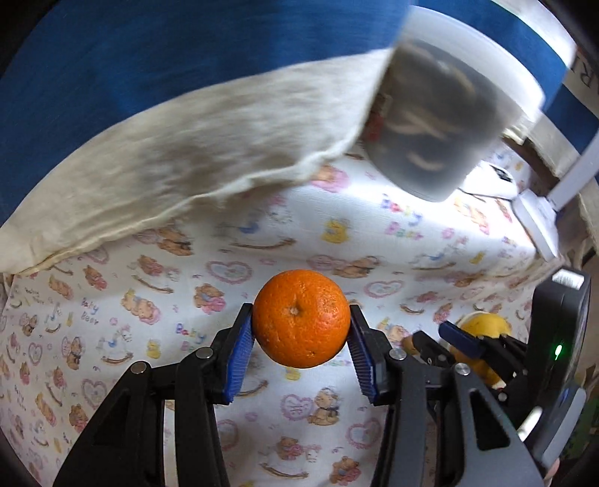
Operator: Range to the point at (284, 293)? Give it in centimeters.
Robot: 10.1 centimeters.
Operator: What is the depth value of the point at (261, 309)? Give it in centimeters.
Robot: 10.0 centimeters.
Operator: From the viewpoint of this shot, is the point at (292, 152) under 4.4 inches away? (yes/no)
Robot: Yes.
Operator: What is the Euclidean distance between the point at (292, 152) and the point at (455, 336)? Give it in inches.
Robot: 8.1 inches.
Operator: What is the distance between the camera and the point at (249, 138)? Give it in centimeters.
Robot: 6.0 centimeters.
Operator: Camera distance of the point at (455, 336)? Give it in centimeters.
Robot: 16.4 centimeters.
